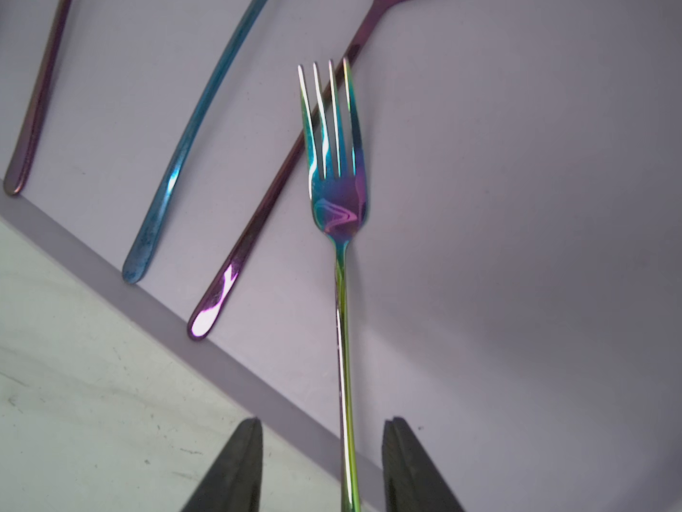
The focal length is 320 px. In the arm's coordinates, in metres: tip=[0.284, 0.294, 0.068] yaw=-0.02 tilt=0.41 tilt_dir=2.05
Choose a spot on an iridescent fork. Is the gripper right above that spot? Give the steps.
Iridescent fork: pixel (343, 313)
Going straight down, the gripper lands at: (350, 365)
Offset right in the image: about -0.003 m
Offset up in the image: about 0.022 m
Image right, in the arm's axes = (cos(yaw), sin(yaw)) = (cos(-0.02), sin(-0.02)) = (1.000, -0.020)
Image up, in the arm's axes = (-sin(yaw), cos(yaw)) = (0.020, 1.000)
Move = offset right * image right + offset up * image up = -0.003 * (1.000, -0.020) + 0.022 * (0.020, 1.000) = (-0.003, 0.022) m
New position = tip + move = (0.284, 0.294) + (-0.003, 0.022) = (0.281, 0.316) m
Distance to move = sqrt((-0.003)^2 + 0.022^2) = 0.022 m
Lined up (within 0.02 m)? 0.022 >= 0.02, so no
